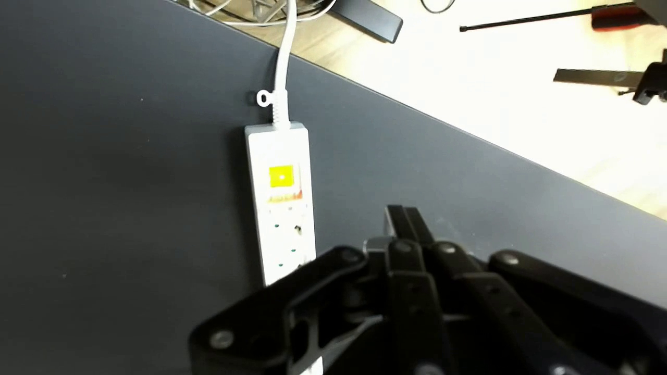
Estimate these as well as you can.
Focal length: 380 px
**Question:** Who's farther from the camera here, the surface at 219,218 or the surface at 260,20?
**Answer:** the surface at 260,20

**Question:** Please report the distance between the lens and the surface at 178,320. (Unit: meters)
**Answer:** 0.381 metres

**Question:** In this picture, how far from the camera is the matte black tabletop at 130,219, in meters?
**Answer:** 0.334 metres

**Question:** Is it more than 0.1 metres from the camera to the surface at 210,88? (Y/N)
**Answer:** Y

**Question:** The surface at 452,82 or the surface at 317,326, which one's closer?
**Answer:** the surface at 317,326

**Question:** Give me the range from the camera to the surface at 2,146. (Unit: meters)
**Answer:** 0.287 metres

